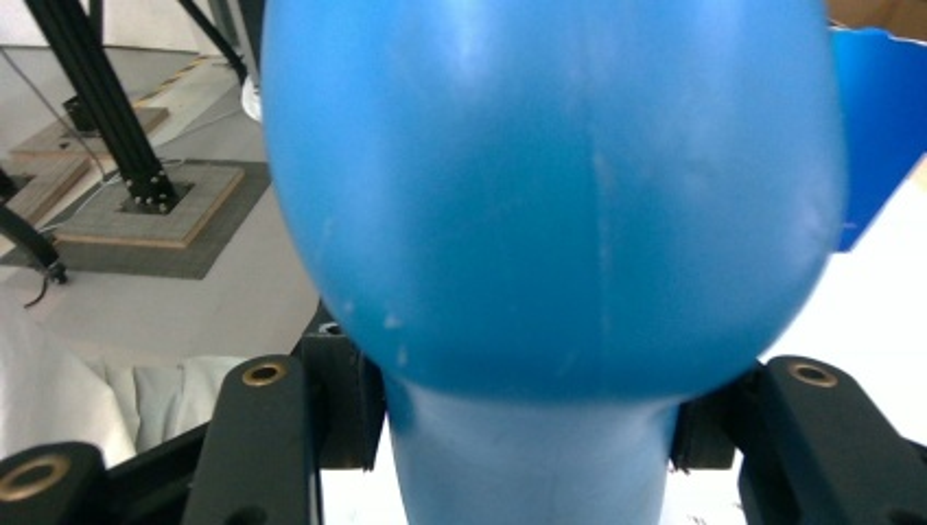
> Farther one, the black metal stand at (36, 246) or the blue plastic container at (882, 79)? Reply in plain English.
That's the black metal stand.
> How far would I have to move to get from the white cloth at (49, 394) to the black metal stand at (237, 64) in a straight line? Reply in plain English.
About 2.209 m apart.
